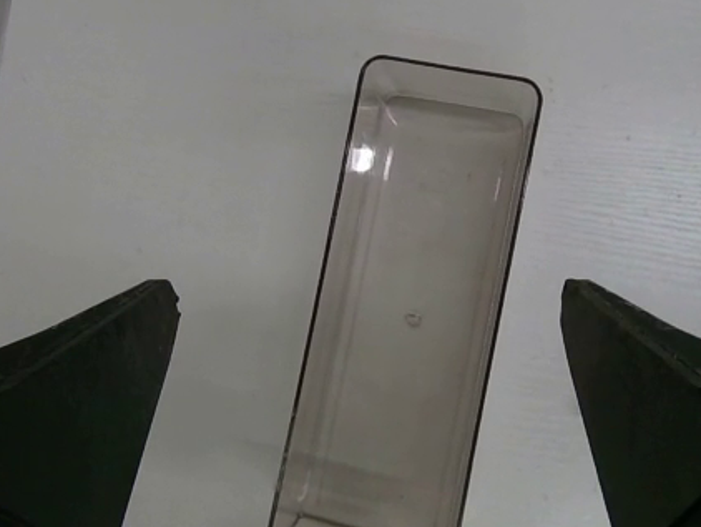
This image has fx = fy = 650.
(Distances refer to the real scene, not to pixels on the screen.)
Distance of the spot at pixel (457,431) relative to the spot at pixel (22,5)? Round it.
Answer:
33 centimeters
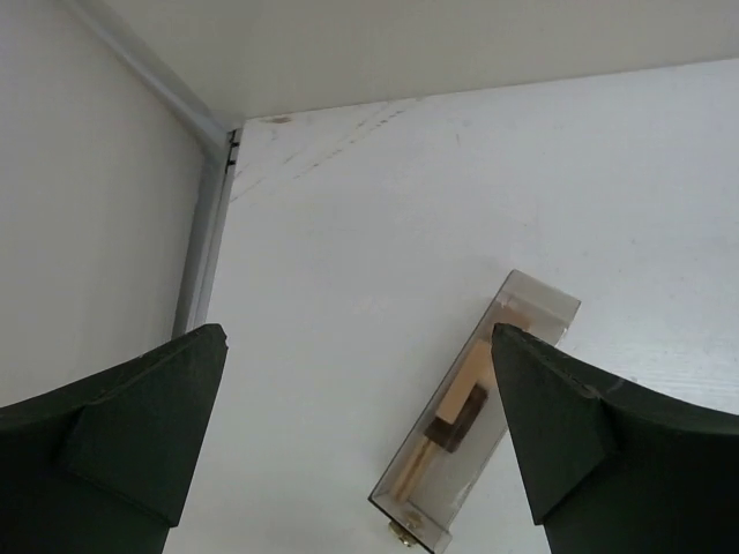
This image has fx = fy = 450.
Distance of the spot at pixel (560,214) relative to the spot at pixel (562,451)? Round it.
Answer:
40 centimeters
